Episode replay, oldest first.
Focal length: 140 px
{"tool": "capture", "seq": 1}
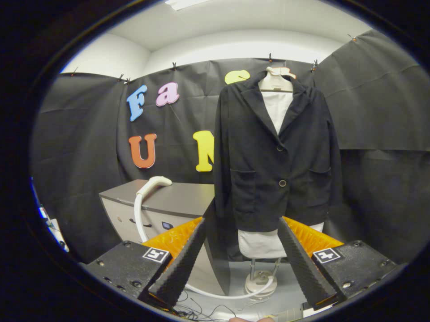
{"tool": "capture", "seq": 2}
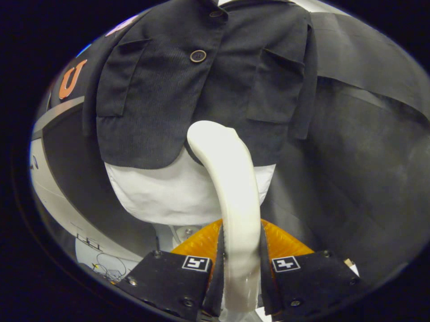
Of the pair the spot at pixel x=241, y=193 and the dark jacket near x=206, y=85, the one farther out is the dark jacket near x=206, y=85.
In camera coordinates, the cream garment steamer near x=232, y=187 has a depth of 0.113 m.
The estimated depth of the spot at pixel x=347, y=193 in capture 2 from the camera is 0.275 m.
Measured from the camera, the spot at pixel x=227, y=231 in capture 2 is 0.102 m away.
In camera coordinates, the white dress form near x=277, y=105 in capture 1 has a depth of 0.424 m.
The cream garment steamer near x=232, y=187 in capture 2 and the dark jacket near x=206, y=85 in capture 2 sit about 0.140 m from each other.
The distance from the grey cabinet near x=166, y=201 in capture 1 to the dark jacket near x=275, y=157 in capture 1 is 0.402 m.
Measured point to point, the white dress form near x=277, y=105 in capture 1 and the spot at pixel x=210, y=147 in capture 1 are 0.588 m apart.
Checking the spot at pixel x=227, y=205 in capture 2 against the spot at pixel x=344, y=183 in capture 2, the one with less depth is the spot at pixel x=227, y=205 in capture 2.
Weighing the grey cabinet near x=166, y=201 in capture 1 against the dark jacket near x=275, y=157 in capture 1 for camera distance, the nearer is the dark jacket.
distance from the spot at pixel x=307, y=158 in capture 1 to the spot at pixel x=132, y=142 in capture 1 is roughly 1.222 m
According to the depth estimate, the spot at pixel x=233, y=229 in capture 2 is 0.101 m from the camera.
